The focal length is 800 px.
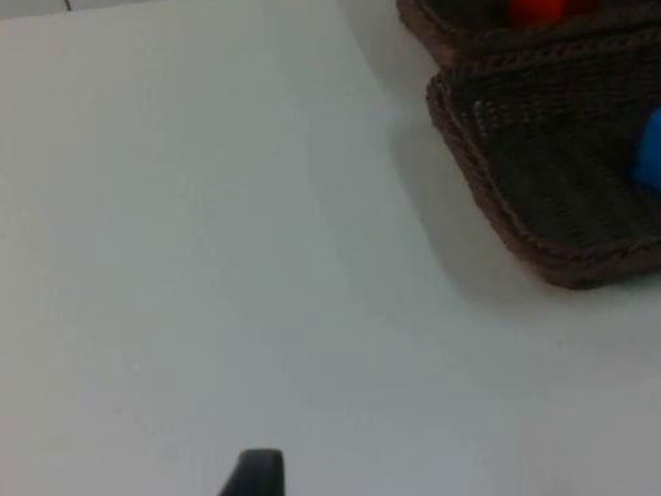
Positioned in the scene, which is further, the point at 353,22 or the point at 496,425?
the point at 353,22

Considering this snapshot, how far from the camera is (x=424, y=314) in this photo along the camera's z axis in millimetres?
500

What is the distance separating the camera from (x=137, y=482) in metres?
0.425

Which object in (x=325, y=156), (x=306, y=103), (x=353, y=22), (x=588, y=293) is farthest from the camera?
(x=353, y=22)

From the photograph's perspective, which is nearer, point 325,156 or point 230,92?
point 325,156

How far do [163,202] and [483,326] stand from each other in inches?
9.44

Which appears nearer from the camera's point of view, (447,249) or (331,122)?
(447,249)

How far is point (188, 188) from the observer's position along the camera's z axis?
58.1 centimetres

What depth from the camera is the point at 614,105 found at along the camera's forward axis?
0.596 metres

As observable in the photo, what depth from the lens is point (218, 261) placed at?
1.747 ft

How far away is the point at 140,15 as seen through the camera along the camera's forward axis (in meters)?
0.734

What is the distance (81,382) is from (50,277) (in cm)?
9.0

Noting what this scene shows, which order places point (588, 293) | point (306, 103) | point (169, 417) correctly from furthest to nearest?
point (306, 103) → point (588, 293) → point (169, 417)

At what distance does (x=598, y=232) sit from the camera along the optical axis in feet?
1.714

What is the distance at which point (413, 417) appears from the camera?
0.450 meters

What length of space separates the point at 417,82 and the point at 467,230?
0.167m

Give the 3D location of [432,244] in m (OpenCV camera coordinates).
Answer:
(0.068, -0.002, 0.540)

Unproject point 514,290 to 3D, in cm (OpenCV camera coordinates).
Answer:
(11.6, 2.7, 51.1)

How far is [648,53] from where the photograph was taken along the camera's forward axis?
1.915ft

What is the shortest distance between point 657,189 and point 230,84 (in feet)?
1.096

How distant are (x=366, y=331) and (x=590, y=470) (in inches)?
5.81

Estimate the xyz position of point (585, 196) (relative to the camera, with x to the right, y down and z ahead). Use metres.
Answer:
(0.170, -0.034, 0.546)

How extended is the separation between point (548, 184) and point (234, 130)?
0.779 feet
